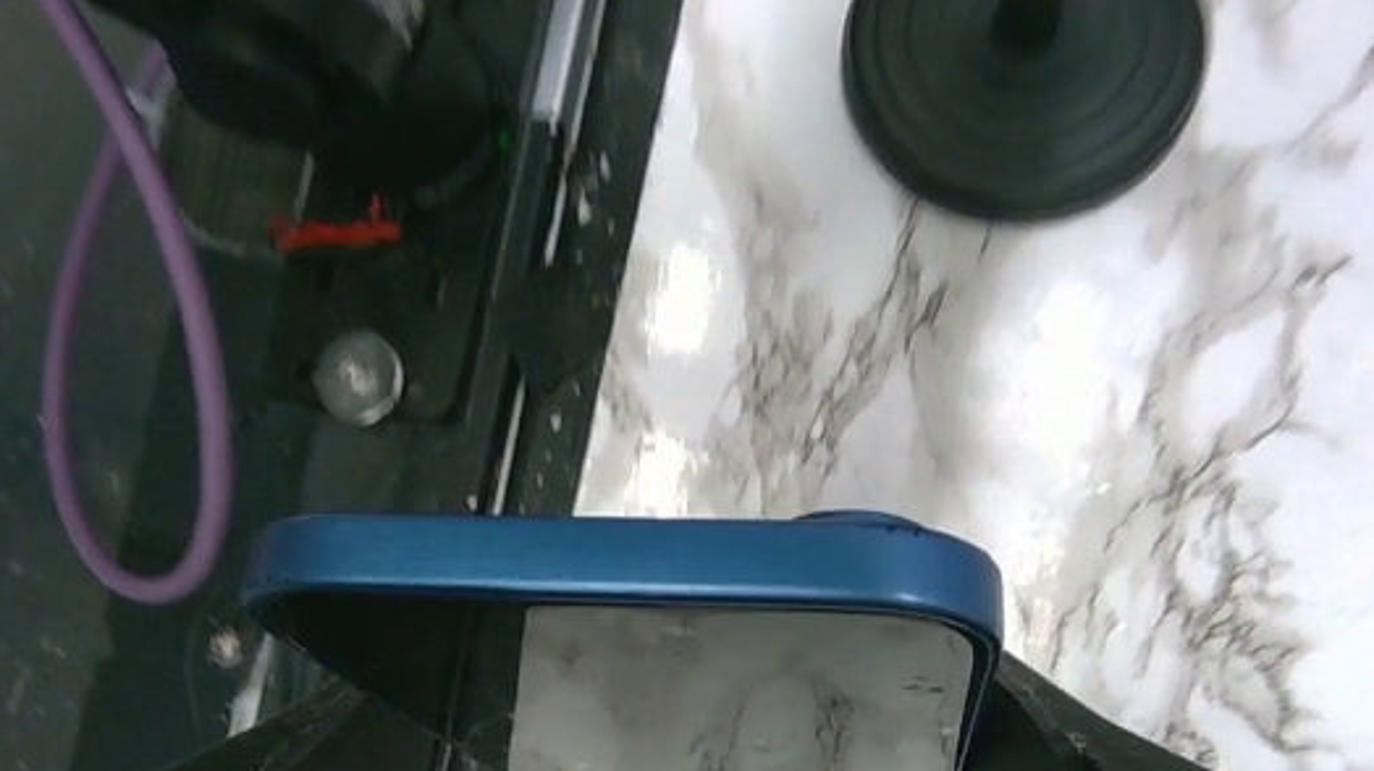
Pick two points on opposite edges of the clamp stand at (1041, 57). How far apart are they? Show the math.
Real size ≈ 10.9 cm
Edges: (845, 57), (1204, 57)
Size in the image = 1204 - 845 = 359 px
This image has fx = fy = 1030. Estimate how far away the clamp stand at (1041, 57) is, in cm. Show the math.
Depth = focal length · real size / size in the image = 1030 · 10.9 / 359 = 31.3 cm
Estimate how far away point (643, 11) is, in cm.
35.4
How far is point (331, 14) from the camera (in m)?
0.229
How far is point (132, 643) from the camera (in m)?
0.346
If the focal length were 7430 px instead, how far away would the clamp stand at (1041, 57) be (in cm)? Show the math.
Depth = focal length · real size / size in the image = 7430 · 10.9 / 359 = 225.6 cm
